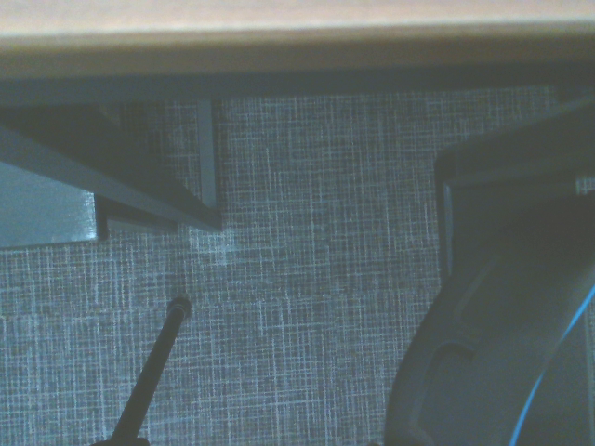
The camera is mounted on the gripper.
- Camera-to-pixel (269, 322) range?
1: 84 centimetres
2: 179 centimetres
3: 18 centimetres
4: 39 centimetres
- 1
- Give the depth of pixel (343, 259) relative to the camera.
1: 85 centimetres
2: 179 centimetres
- 1
- Distance of pixel (318, 331) from camera < 40 centimetres?
1: Yes
2: No
- 2
- Range to pixel (244, 340)?
1: 84 centimetres
2: 10 centimetres
3: 20 centimetres
4: 41 centimetres
- 1
- What is the distance between the camera and pixel (353, 302)?
1: 54 centimetres
2: 85 centimetres
- 2
